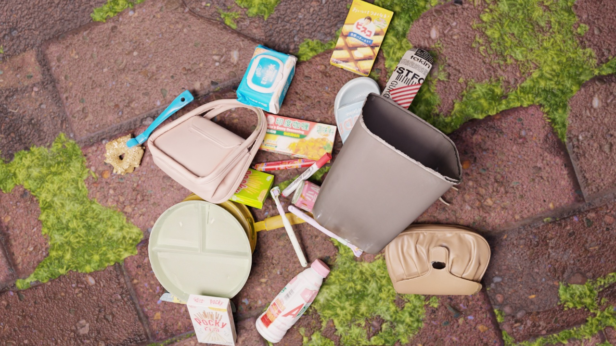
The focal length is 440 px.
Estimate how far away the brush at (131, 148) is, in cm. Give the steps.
Opposite edges: (106, 158), (193, 99)
True span across the line of sight ≈ 23.1 cm
Span in pixels = √((193 − 106)² + (158 − 99)²) = 105 px
Depth = focal length × true span / span in pixels = 440 × 23.1 / 105 = 96.8 cm
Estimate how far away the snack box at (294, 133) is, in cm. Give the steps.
Opposite edges: (266, 132), (333, 144)
True span across the line of sight ≈ 14.5 cm
Span in pixels = √((333 − 266)² + (144 − 132)²) = 68 px
Depth = focal length × true span / span in pixels = 440 × 14.5 / 68 = 93.8 cm
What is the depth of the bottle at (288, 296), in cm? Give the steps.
Opposite edges: (324, 263), (262, 336)
True span across the line of sight ≈ 20.8 cm
Span in pixels = √((324 − 262)² + (336 − 263)²) = 96 px
Depth = focal length × true span / span in pixels = 440 × 20.8 / 96 = 95.3 cm
